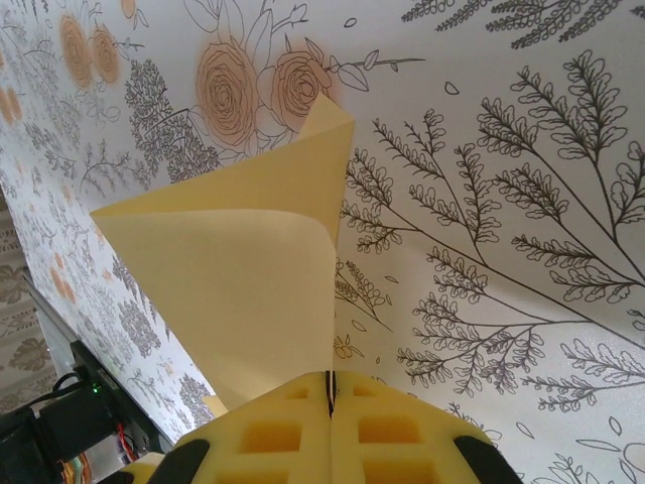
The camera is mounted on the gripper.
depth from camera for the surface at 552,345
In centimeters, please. Roughly 10.1cm.
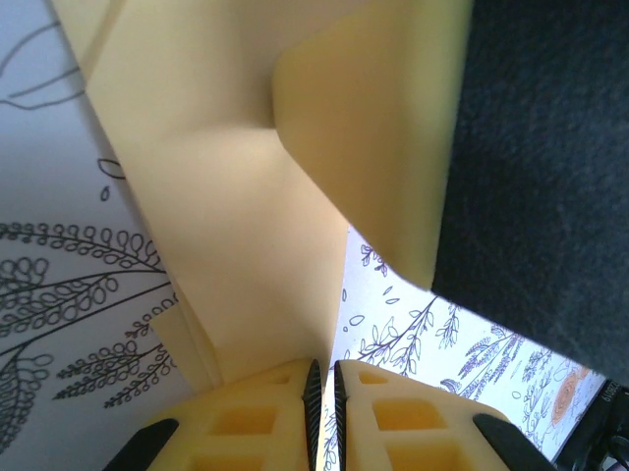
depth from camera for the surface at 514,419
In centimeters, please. Roughly 19.9cm.
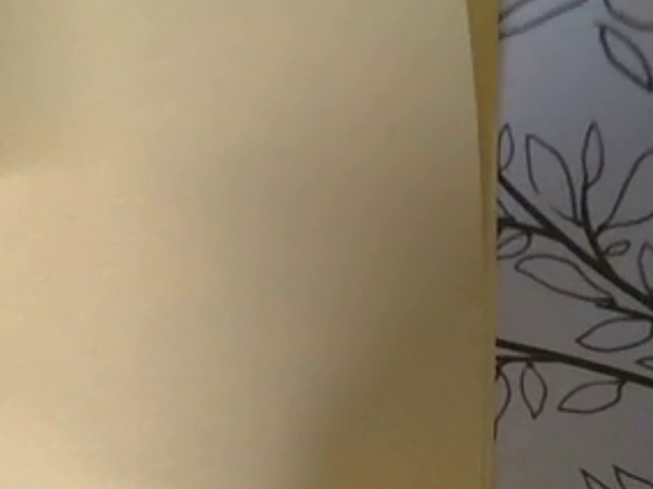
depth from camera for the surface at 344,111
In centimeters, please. Roughly 8.6cm.
